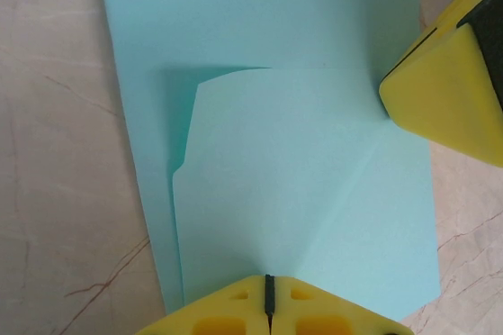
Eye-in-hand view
Euclidean distance to the paper at (197,13) from fingertips:
7 centimeters.
